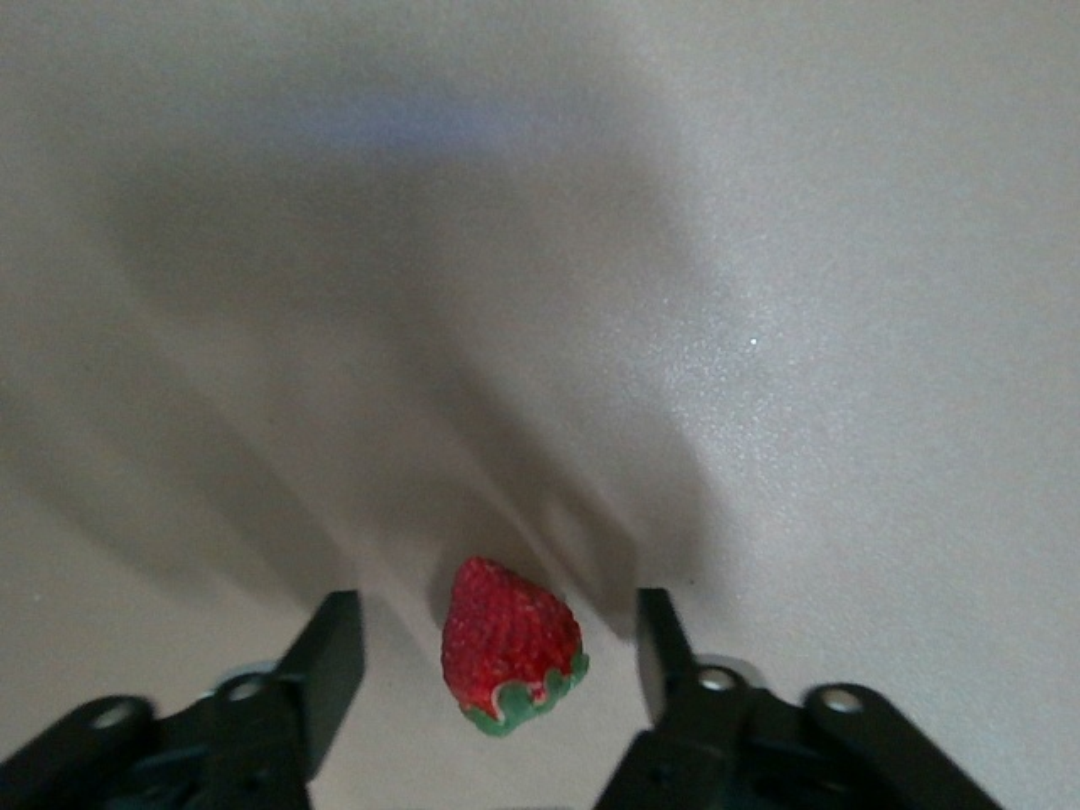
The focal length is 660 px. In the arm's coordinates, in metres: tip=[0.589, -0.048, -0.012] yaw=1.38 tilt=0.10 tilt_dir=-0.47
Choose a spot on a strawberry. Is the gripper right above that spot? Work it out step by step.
Strawberry: at (512, 640)
Spot straight below the gripper: (501, 645)
Error right in the image ≈ 0.005 m
Error up in the image ≈ 0.017 m
Image right, in the arm's axes = (cos(yaw), sin(yaw)) = (cos(1.38), sin(1.38)) = (0.190, 0.982)
Image up, in the arm's axes = (-sin(yaw), cos(yaw)) = (-0.982, 0.190)
Move = error right * image right + error up * image up = 0.005 * (0.190, 0.982) + 0.017 * (-0.982, 0.190) = (-0.016, 0.008) m
New position = tip + move = (0.589, -0.048) + (-0.016, 0.008) = (0.573, -0.040) m
Distance to move = sqrt((-0.016)^2 + 0.008^2) = 0.018 m
Lined up (within 0.02 m)? 0.018 < 0.02, so yes
